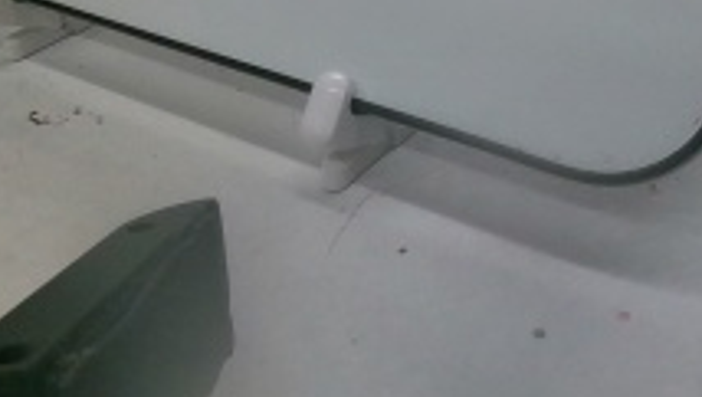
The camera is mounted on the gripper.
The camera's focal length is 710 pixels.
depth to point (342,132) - 207 mm
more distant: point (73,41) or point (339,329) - point (73,41)
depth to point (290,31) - 219 mm
